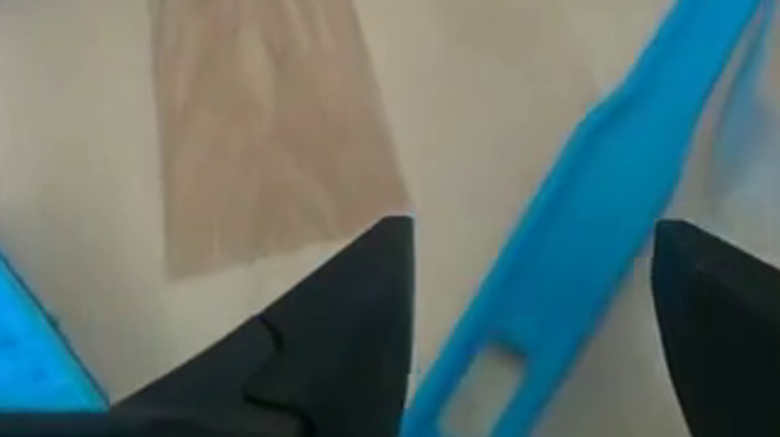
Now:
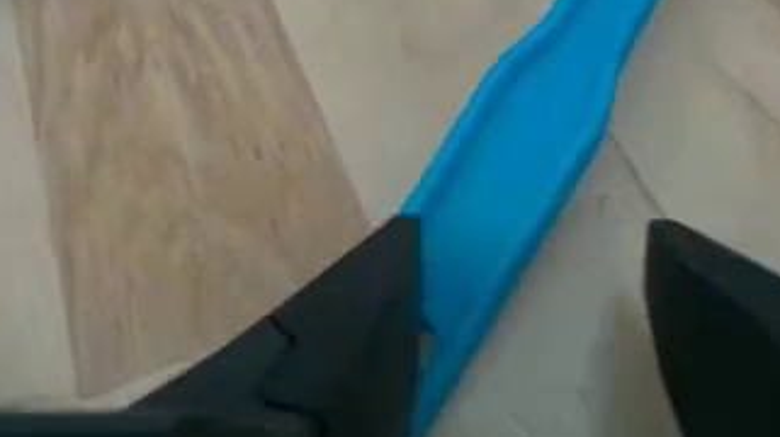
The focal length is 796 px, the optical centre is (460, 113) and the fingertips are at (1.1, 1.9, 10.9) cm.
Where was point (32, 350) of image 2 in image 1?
[138, 234]
